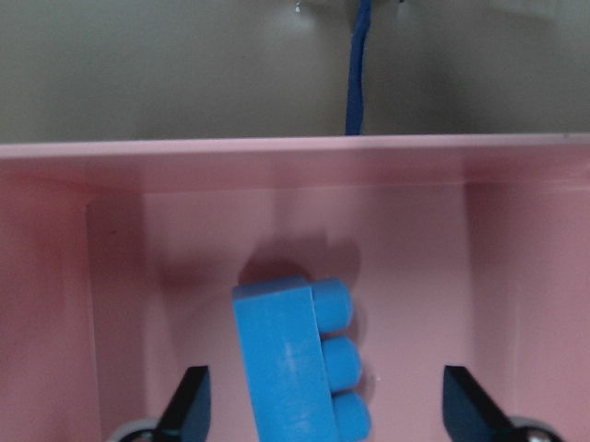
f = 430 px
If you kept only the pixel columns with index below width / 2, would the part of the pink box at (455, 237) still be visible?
no
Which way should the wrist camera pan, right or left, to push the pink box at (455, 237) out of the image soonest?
left
